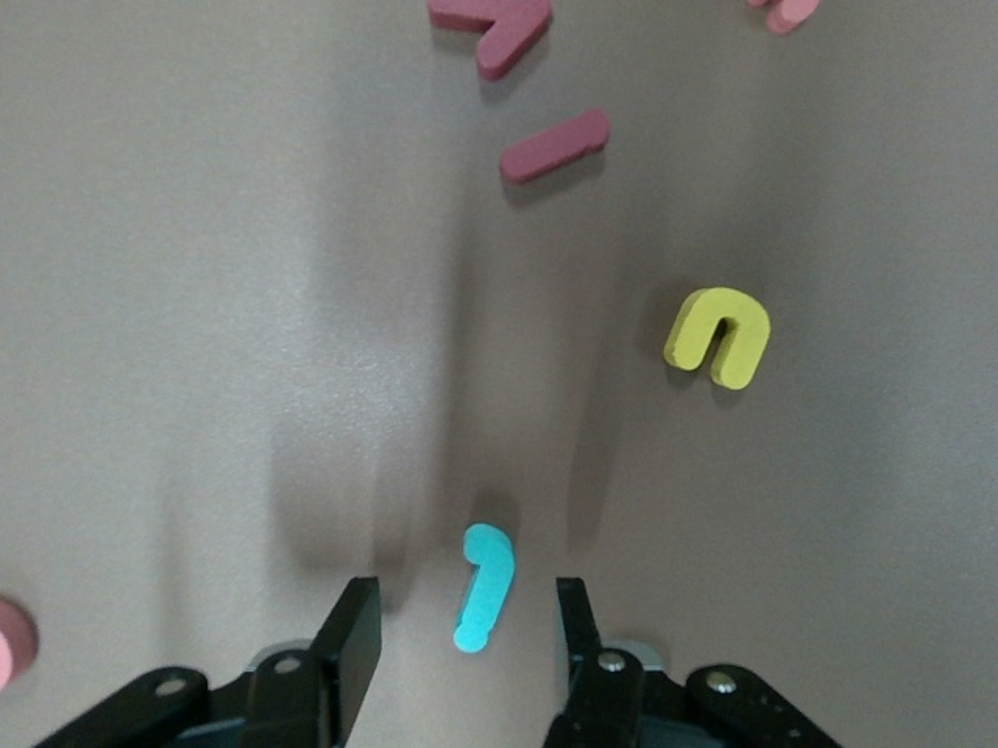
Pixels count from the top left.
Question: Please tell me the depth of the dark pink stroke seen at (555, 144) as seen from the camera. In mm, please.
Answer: 151 millimetres

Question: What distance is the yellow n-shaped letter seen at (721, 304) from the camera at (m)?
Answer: 0.157 metres

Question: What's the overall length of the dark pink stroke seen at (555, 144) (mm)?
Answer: 30 millimetres

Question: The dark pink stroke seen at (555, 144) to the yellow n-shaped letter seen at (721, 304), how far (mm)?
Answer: 59 millimetres

